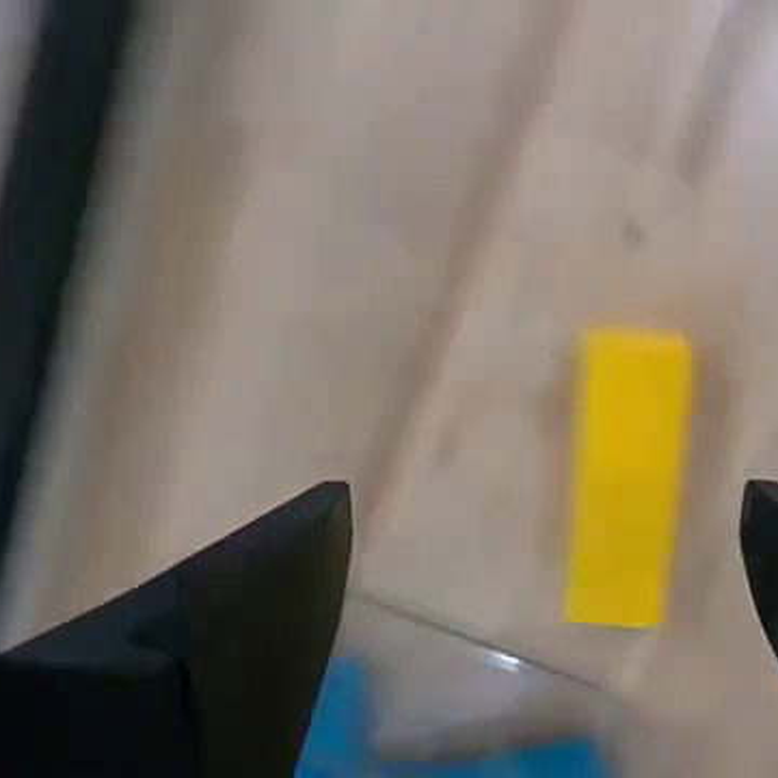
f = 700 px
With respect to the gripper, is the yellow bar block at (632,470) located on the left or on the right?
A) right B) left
A) right
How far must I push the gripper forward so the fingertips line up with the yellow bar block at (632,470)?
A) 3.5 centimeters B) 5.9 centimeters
B) 5.9 centimeters
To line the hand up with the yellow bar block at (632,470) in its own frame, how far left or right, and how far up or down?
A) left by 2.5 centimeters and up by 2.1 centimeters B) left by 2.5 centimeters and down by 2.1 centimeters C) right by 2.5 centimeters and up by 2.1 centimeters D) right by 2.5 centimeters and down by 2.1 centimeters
D) right by 2.5 centimeters and down by 2.1 centimeters
